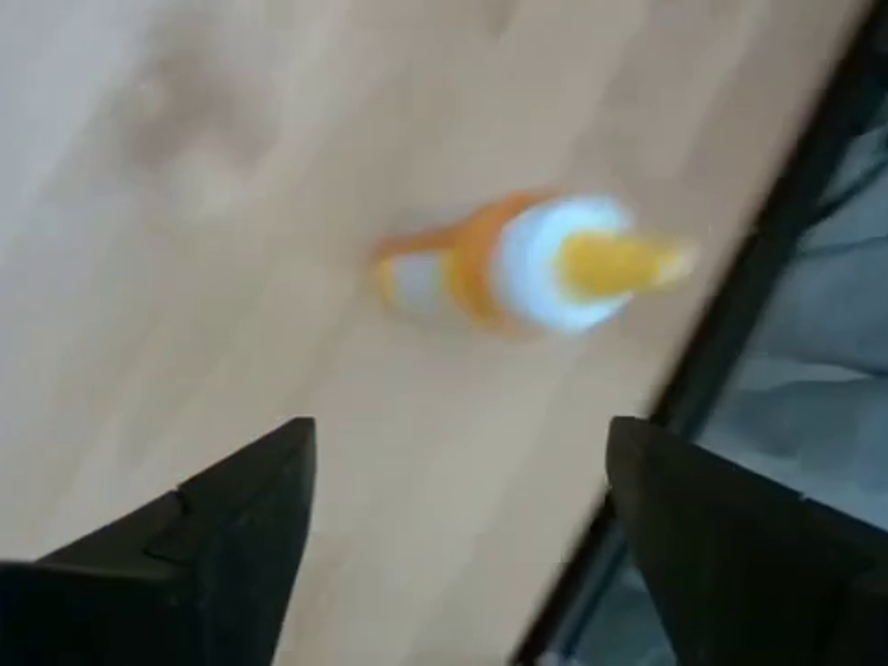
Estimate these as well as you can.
sideways offset of the bottle from fingertips (inches) = right 0.8
the bottle depth from viewpoint (inches) = 4.9
